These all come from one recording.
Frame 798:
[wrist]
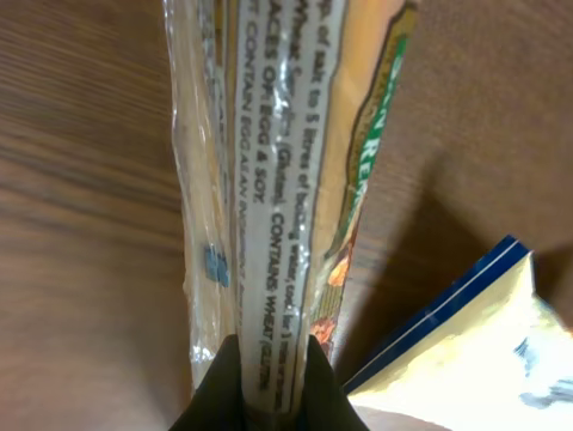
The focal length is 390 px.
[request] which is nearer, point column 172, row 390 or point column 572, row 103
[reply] Pretty sure it's point column 172, row 390.
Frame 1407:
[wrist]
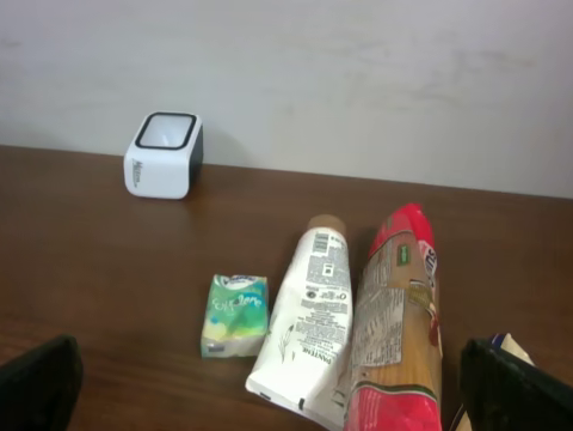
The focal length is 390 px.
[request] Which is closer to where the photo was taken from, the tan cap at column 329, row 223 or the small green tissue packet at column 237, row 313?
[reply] That would be the small green tissue packet.
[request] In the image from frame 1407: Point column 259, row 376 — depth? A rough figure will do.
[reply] Roughly 10 inches from the viewpoint.
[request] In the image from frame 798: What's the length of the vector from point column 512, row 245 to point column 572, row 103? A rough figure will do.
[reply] It comes to 5 inches.
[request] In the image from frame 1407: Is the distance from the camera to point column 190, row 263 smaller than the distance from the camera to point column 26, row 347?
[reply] no
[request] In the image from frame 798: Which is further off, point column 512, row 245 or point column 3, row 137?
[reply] That's point column 512, row 245.
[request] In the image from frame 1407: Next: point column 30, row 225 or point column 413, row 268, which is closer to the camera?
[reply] Point column 413, row 268 is nearer.
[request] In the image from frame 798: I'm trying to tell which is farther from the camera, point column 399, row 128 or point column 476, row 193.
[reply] Point column 476, row 193, I'd say.
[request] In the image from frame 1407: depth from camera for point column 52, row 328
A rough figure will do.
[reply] Close to 12 inches.
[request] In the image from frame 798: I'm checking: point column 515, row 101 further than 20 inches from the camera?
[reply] no
